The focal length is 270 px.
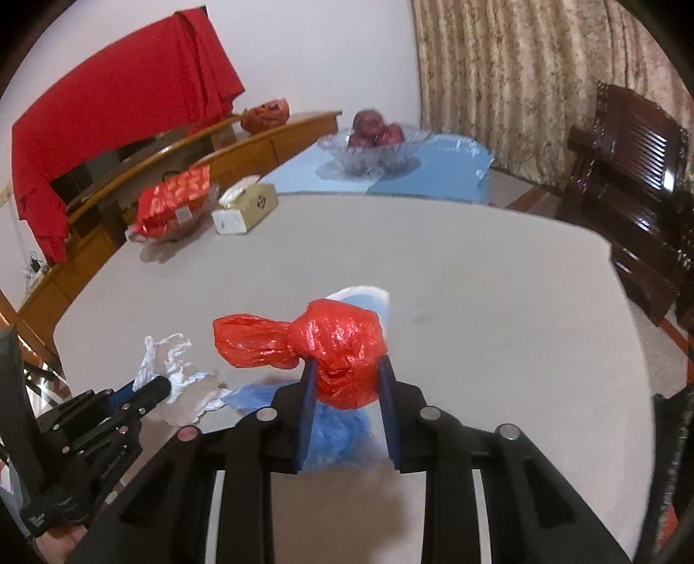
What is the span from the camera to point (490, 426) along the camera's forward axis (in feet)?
0.607

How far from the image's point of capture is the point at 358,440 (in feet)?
0.635

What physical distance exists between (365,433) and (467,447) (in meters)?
0.159

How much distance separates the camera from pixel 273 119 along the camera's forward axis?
106.3cm

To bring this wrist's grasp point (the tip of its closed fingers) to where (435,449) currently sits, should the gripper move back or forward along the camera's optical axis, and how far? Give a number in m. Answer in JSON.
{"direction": "back", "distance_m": 0.065}

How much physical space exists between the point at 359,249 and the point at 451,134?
2.239m

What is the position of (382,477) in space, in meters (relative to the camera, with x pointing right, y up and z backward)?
(0.028, -0.145, -0.175)

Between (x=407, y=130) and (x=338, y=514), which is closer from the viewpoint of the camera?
(x=338, y=514)

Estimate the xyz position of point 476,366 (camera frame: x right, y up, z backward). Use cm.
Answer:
(12.4, -6.8, -22.8)

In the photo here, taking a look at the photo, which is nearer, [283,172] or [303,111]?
[283,172]

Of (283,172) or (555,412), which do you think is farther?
(283,172)

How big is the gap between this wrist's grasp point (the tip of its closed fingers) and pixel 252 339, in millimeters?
51

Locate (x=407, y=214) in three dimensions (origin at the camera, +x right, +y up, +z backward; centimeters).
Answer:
(10.2, 13.8, -42.9)

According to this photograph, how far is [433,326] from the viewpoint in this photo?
10.63 inches

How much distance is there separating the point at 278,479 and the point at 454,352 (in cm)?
20.2

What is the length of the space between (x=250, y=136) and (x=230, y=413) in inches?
53.26

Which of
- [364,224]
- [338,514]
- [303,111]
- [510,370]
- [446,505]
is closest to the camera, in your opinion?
[446,505]

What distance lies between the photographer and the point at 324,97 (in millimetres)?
1462

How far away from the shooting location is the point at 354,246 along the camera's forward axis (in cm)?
38.7

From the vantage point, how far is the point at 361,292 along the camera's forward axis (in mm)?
280

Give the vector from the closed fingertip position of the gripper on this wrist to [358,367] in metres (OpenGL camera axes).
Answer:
(0.003, 0.006, 0.020)

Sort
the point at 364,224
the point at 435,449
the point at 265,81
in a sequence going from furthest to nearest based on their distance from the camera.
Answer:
the point at 265,81, the point at 364,224, the point at 435,449

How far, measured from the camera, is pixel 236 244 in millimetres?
457

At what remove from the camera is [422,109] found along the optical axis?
1981 millimetres

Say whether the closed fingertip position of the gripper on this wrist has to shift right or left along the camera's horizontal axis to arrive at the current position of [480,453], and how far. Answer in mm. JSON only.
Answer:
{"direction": "right", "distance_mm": 37}

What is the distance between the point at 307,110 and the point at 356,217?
1525mm

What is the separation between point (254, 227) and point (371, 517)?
1.620 ft
